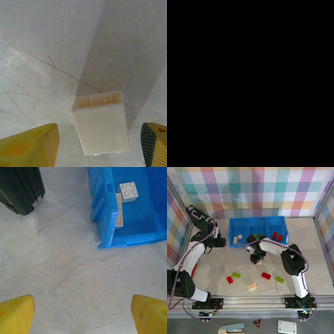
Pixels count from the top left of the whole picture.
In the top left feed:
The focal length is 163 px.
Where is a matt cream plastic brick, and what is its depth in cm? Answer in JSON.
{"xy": [101, 130], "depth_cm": 10.0}
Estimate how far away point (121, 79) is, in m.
0.103
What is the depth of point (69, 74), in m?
0.103
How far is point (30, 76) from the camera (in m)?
0.104
